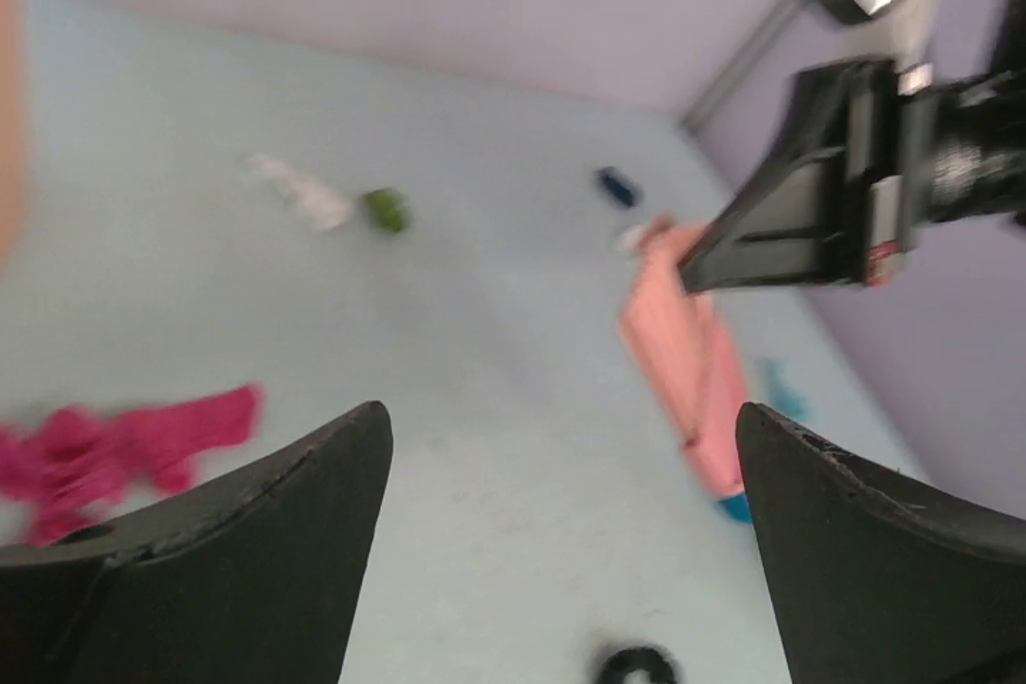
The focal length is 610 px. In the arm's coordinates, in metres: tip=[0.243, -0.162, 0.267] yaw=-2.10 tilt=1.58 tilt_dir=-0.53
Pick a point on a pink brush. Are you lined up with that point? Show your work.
Pink brush: at (66, 469)
Spot straight below the gripper: (316, 649)
Offset right in the image ≈ -0.136 m
Offset up in the image ≈ 0.056 m
Image right, in the arm's axes = (cos(yaw), sin(yaw)) = (cos(-2.10), sin(-2.10)) = (-0.505, -0.863)
Image up, in the arm's axes = (-sin(yaw), cos(yaw)) = (0.863, -0.505)
Move = offset right × image right + offset up × image up = -0.136 × (-0.505, -0.863) + 0.056 × (0.863, -0.505) = (0.117, 0.089) m
Target = tip + move = (0.243, -0.162) + (0.117, 0.089) = (0.360, -0.073) m
Length of the move = √(0.117² + 0.089²) = 0.147 m
Lined up (within 0.02 m)? 0.147 ≥ 0.02, so no
